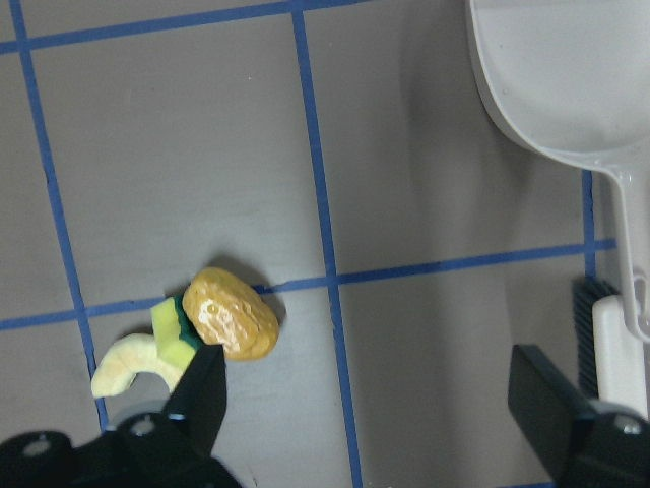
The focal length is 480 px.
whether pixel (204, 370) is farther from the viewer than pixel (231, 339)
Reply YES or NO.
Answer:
NO
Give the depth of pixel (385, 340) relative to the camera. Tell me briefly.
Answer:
45.2 centimeters, roughly.
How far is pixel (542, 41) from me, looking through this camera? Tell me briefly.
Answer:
Around 40.5 centimeters.
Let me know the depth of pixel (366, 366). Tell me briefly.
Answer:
It's about 45.6 centimeters away.
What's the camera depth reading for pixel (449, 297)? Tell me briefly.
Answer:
About 44.5 centimeters.
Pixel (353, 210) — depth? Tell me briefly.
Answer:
Close to 43.1 centimeters.
